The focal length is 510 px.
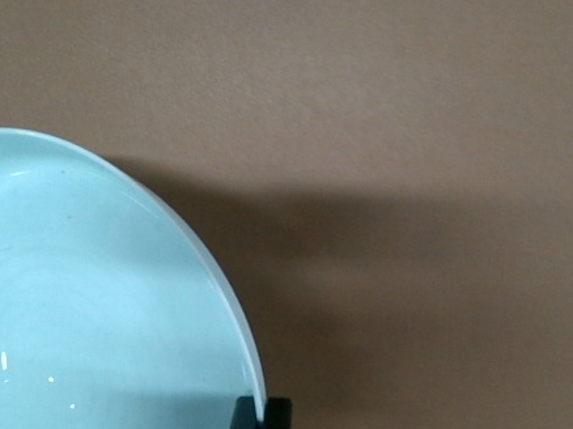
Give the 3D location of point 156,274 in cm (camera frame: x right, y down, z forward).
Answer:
(-4.4, 2.0, 17.3)

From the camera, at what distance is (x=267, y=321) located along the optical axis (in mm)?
232

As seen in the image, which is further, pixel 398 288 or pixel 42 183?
pixel 398 288

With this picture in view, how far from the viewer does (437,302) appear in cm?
23.0

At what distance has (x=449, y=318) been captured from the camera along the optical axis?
230 millimetres

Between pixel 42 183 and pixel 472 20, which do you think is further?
pixel 472 20

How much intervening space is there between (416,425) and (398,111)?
0.486ft

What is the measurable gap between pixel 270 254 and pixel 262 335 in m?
0.04

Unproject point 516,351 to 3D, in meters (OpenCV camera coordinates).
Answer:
(0.108, 0.064, 0.231)

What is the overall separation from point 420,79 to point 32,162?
0.511 ft

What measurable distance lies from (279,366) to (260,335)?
1.8 centimetres

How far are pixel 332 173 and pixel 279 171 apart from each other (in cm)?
2.4

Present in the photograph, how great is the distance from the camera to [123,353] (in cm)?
18.4

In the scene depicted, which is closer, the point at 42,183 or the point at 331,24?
the point at 42,183

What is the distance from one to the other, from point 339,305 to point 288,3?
0.436 ft

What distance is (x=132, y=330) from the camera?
18.1 cm

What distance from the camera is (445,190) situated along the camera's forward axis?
224 millimetres

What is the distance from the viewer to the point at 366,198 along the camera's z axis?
8.87 inches

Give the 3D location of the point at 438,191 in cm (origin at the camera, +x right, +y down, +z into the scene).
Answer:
(6.8, -1.0, 22.4)

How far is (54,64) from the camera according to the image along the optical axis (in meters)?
0.22

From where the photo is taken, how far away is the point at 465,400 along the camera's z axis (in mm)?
235
